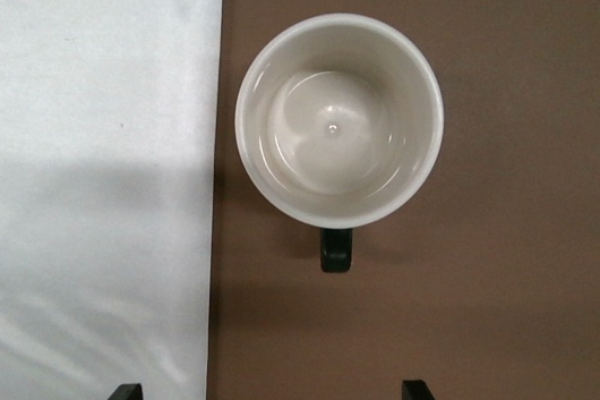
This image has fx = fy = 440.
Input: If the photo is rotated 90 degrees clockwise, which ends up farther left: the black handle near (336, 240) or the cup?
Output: the black handle
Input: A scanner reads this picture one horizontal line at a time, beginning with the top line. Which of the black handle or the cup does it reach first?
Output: the cup
